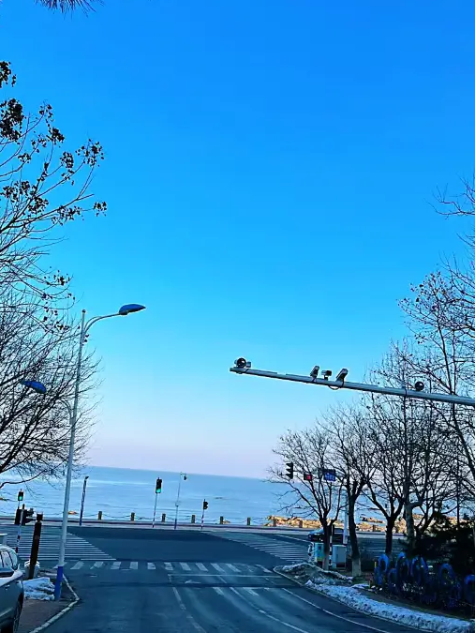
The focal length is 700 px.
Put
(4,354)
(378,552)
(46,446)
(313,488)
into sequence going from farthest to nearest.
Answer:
(378,552)
(313,488)
(46,446)
(4,354)

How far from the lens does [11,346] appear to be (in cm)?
2127

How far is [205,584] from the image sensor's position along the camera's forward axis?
3351 centimetres

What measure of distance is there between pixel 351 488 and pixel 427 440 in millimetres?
11902

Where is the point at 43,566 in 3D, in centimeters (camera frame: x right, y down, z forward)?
(-1049, 1354, 3740)

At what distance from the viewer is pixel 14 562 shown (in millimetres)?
13398

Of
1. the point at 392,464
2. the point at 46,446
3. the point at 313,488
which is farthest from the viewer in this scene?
the point at 313,488

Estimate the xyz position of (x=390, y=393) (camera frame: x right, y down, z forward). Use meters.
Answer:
(3.02, 1.53, 13.93)

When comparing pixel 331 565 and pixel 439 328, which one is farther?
pixel 331 565

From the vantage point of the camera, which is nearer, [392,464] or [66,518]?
[66,518]

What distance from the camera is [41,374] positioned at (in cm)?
2328

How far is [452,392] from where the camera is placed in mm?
24610

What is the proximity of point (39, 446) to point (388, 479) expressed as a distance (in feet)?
61.5

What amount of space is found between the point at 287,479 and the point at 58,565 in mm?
22907

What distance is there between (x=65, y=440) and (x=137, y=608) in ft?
22.2

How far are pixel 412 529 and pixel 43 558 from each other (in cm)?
2218

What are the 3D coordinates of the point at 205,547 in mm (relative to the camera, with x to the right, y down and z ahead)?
(-2406, 17414, 52529)

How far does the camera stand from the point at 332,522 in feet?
136

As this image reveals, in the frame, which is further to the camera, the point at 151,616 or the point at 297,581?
the point at 297,581

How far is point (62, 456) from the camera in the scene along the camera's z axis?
87.5 feet

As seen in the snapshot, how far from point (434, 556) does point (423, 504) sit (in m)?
3.05

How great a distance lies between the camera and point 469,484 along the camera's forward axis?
86.2ft

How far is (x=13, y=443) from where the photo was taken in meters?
23.6
